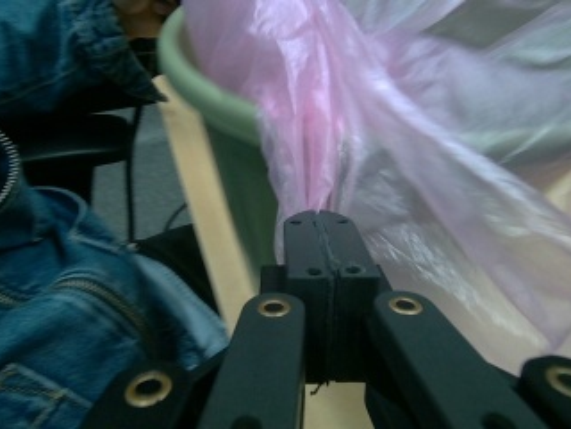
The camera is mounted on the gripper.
Camera distance of the surface at [302, 201]?
1: 13.2 cm 2: 8.3 cm 3: 3.3 cm 4: 5.3 cm

1

Camera distance of the surface at [4, 34]?
1: 34.4 cm 2: 18.1 cm

1

Camera distance of the surface at [115, 319]?
1: 22.6 cm 2: 86.0 cm 3: 44.1 cm 4: 11.6 cm

1

Camera distance of the surface at [175, 290]?
1: 10.8 cm 2: 20.1 cm 3: 37.3 cm 4: 69.2 cm

3

Camera distance of the surface at [24, 195]?
1: 25.7 cm 2: 5.5 cm 3: 11.9 cm

1

Camera distance of the surface at [173, 310]?
1: 34.9 cm 2: 17.4 cm

1

Could you tell me how far apart the surface at [302, 201] and the surface at [115, 319] really are?
1: 7.3 cm 2: 15.6 cm

2

